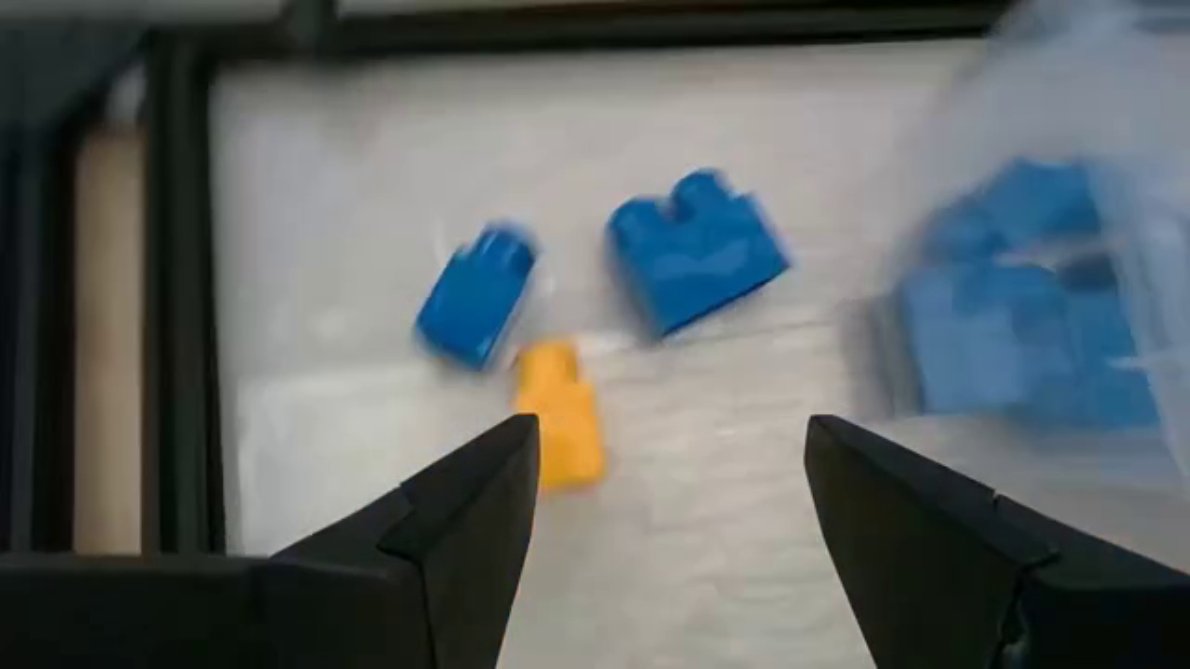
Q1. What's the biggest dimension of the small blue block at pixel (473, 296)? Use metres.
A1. Roughly 0.063 metres.

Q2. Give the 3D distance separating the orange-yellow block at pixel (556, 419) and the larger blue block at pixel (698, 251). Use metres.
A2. That's roughly 0.092 metres.

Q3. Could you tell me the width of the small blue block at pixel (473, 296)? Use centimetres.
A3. 3.5 centimetres

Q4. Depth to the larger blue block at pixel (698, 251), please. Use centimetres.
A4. It's about 25.6 centimetres away.

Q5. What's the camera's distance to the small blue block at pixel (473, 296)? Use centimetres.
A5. Depth: 24.1 centimetres.

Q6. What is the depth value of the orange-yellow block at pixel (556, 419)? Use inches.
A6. I'd say 9.4 inches.

